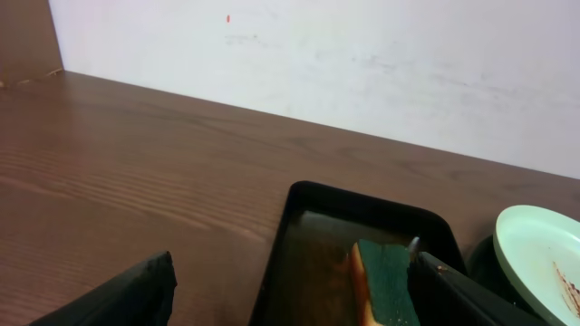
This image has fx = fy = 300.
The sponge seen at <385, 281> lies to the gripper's right.
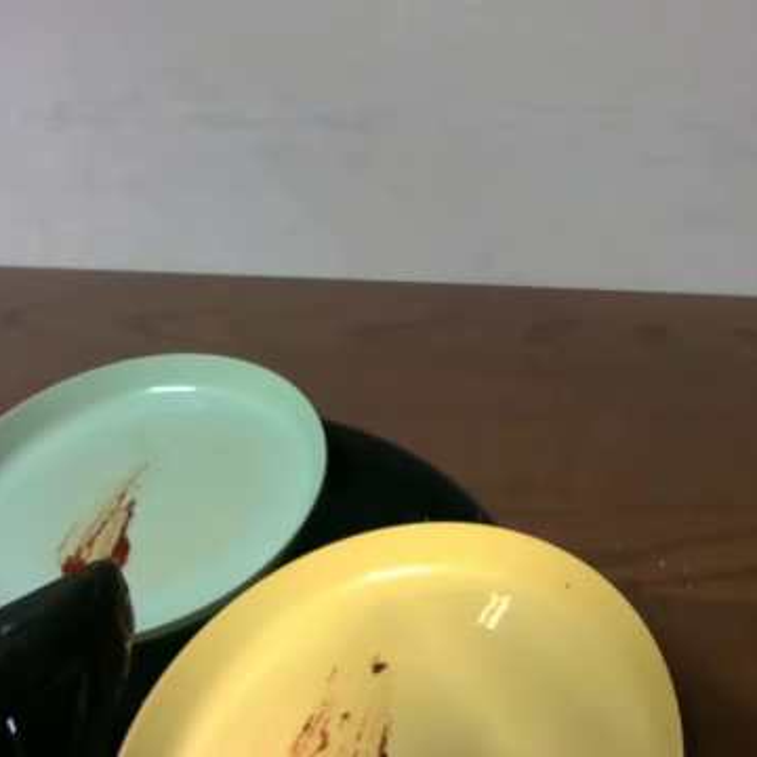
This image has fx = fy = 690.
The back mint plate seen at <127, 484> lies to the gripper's left.
